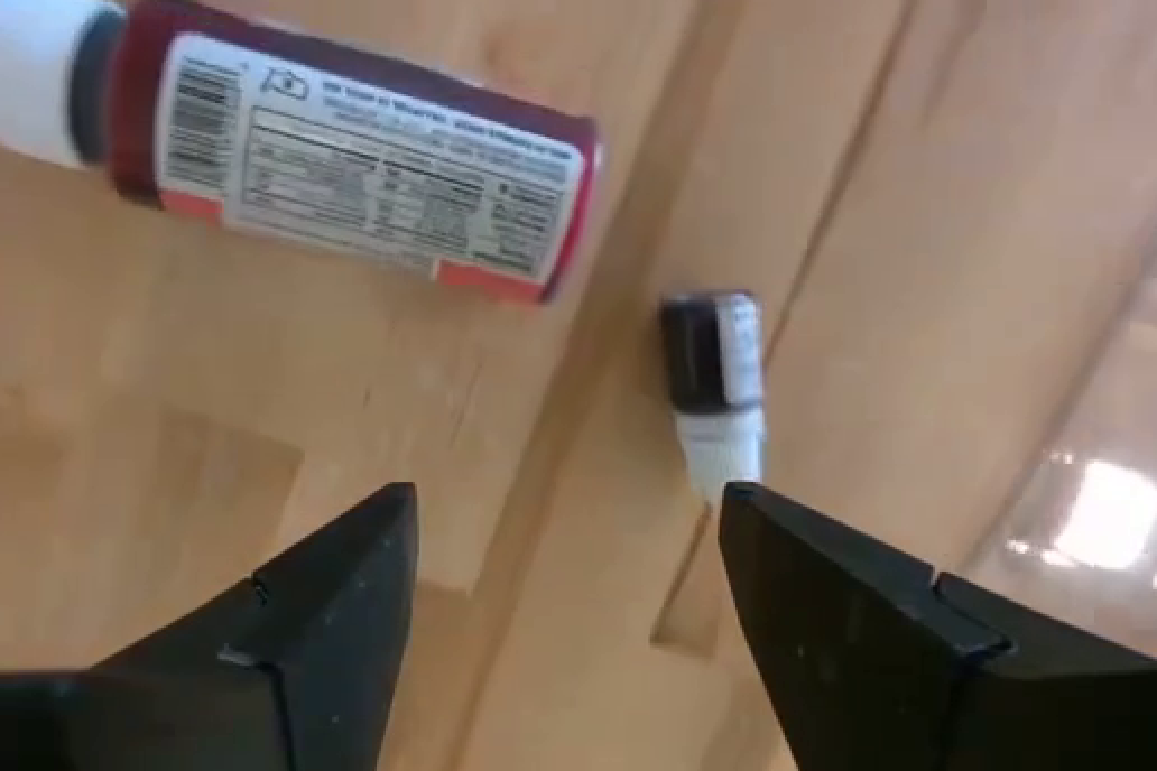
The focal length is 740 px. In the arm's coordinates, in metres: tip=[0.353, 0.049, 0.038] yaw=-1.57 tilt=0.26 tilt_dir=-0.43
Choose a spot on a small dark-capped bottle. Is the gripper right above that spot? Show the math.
Small dark-capped bottle: pixel (714, 382)
Where the gripper would land: (538, 455)
Error right in the picture: about 0.033 m
Error up in the picture: about 0.018 m
Picture right, in the arm's axes = (cos(yaw), sin(yaw)) = (cos(-1.57), sin(-1.57)) = (0.001, -1.000)
Picture up, in the arm's axes = (-sin(yaw), cos(yaw)) = (1.000, 0.001)
Move = error right * picture right + error up * picture up = 0.033 * (0.001, -1.000) + 0.018 * (1.000, 0.001) = (0.018, -0.033) m
New position = tip + move = (0.353, 0.049) + (0.018, -0.033) = (0.371, 0.016) m
Distance to move = sqrt(0.018^2 + (-0.033)^2) = 0.038 m
Lined up (within 0.02 m)? 0.038 >= 0.02, so no
